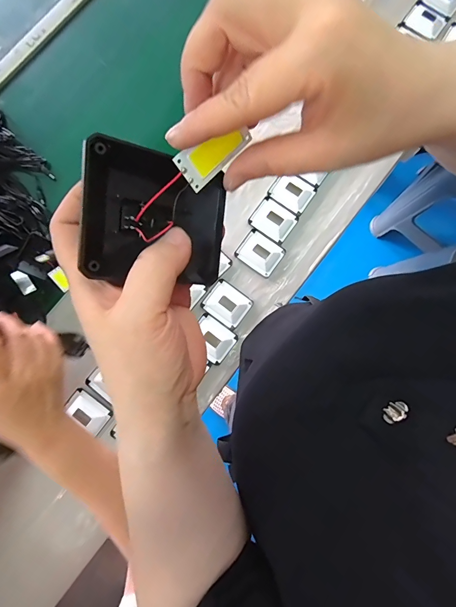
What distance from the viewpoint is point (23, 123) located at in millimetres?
767

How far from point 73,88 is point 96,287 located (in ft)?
2.847

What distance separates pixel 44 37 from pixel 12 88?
0.132m

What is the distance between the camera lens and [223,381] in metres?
0.621

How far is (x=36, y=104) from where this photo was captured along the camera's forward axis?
2.545 ft

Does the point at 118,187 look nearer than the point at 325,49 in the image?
No

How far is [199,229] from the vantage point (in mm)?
216

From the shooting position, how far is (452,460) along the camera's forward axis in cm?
16.5

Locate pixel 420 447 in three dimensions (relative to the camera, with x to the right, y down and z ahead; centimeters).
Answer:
(9.9, 7.4, 17.7)

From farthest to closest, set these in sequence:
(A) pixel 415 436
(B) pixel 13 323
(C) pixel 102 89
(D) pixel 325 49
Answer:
(C) pixel 102 89 > (B) pixel 13 323 > (A) pixel 415 436 > (D) pixel 325 49

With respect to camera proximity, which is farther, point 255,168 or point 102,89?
point 102,89

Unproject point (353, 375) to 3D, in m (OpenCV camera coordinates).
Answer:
(0.084, 0.048, 0.229)

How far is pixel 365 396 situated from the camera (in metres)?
0.213

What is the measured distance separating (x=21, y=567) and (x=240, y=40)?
948mm

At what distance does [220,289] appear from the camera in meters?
0.647

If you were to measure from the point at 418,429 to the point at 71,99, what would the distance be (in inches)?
37.93

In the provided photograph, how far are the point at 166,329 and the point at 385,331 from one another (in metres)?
0.160

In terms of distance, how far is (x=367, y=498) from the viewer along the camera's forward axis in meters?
0.181

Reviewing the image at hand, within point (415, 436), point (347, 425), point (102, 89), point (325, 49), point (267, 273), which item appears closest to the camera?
point (325, 49)

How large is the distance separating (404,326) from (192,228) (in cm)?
15.4

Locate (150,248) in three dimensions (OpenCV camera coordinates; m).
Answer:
(-0.036, -0.025, 0.159)

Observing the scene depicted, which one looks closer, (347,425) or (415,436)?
(415,436)

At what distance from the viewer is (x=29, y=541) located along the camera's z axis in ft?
2.397
